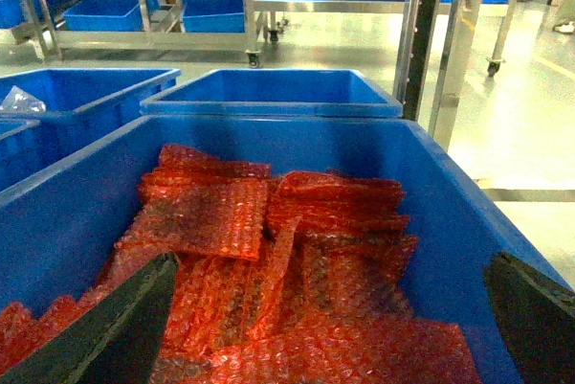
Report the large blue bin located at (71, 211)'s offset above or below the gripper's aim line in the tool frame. 0.119 meters down
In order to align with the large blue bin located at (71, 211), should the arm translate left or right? left
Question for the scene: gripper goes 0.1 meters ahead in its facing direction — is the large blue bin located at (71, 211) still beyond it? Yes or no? yes
